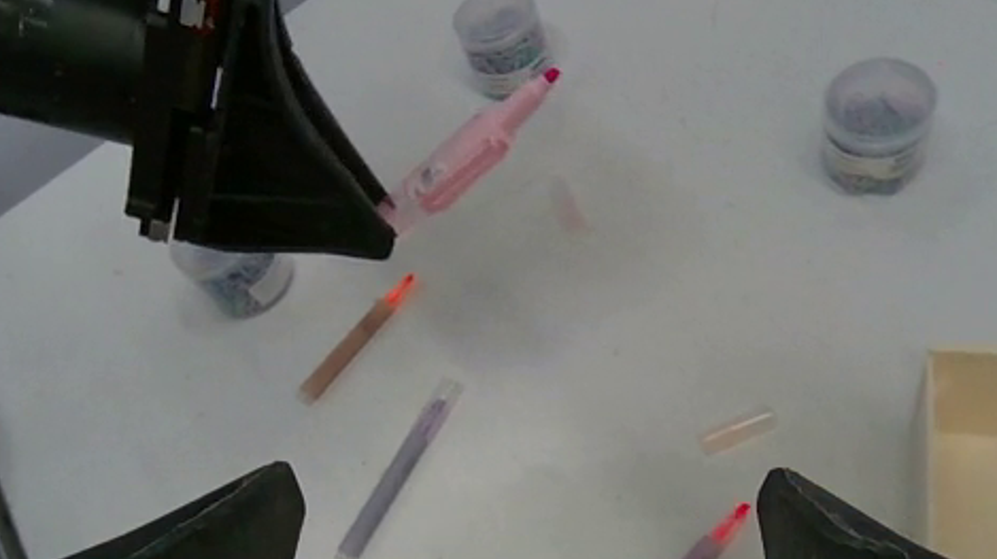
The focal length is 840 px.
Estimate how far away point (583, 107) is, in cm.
58.2
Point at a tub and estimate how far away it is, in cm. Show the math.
Pixel: (498, 39)
Edge pixels: (463, 55), (540, 24)
Size in pixels = sqrt((540 - 463)^2 + (55 - 24)^2) = 83 px
True size: about 5.7 cm
Distance from the camera = focal length * true size / size in pixels = 840 * 5.7 / 83 = 57.7 cm
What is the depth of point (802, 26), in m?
0.568
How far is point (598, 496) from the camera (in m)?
0.436
